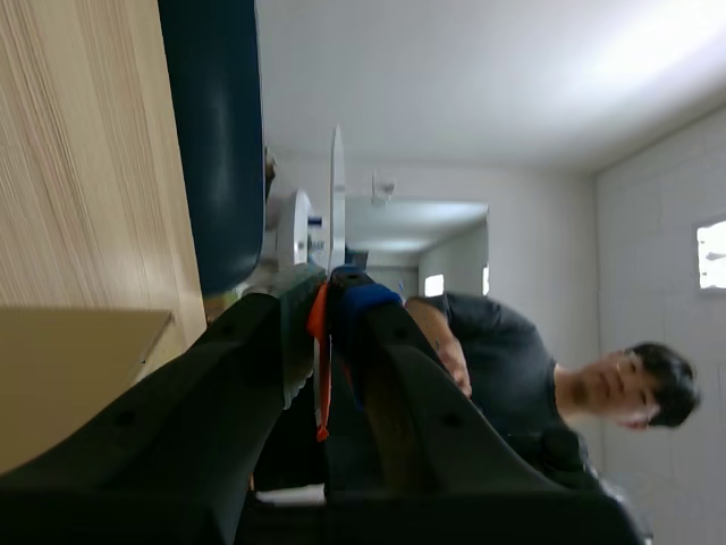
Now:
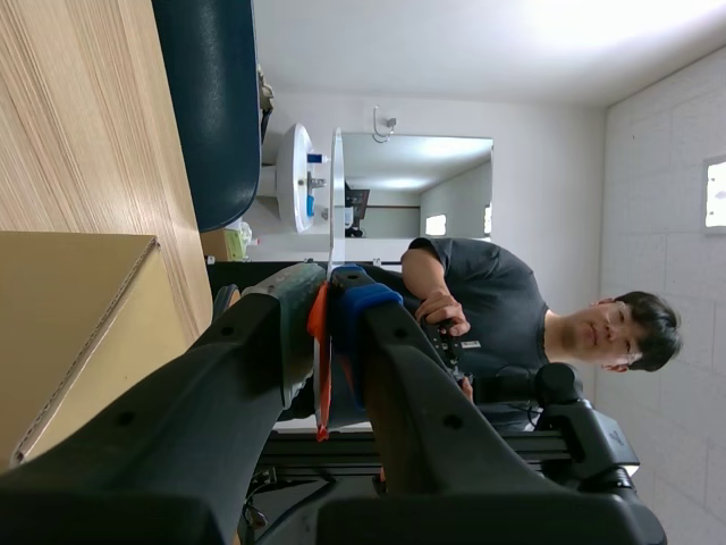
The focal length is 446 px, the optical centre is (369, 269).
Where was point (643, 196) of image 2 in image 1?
[637, 258]
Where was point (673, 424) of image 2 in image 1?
[687, 493]
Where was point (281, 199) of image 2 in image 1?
[282, 261]
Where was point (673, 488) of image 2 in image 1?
out of view
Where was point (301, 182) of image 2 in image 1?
[301, 244]
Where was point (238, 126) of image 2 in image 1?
[244, 198]
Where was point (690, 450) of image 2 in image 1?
[708, 523]
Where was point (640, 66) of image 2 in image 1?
[624, 136]
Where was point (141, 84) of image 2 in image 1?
[157, 163]
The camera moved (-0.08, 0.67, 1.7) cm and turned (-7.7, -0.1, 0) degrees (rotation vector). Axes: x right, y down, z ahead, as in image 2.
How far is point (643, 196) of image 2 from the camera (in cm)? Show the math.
In image 1: (637, 258)
Lens distortion: small
With the camera's turn undone = (637, 258) rotated by (7.7, 0.1, 0) degrees = (641, 197)
Disparity in x = 641 - 643 = -2 px, too small to triangulate
Depth by eye ~ 228.5 cm
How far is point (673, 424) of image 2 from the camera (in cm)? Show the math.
In image 1: (687, 493)
Lens distortion: small
With the camera's turn undone = (687, 493) rotated by (7.7, 0.1, 0) degrees = (671, 423)
Disparity in x = 671 - 673 = -2 px, too small to triangulate
Depth by eye ~ 209.4 cm
